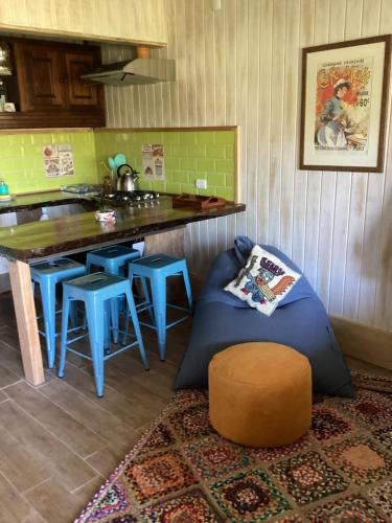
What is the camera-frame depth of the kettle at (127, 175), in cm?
420.3
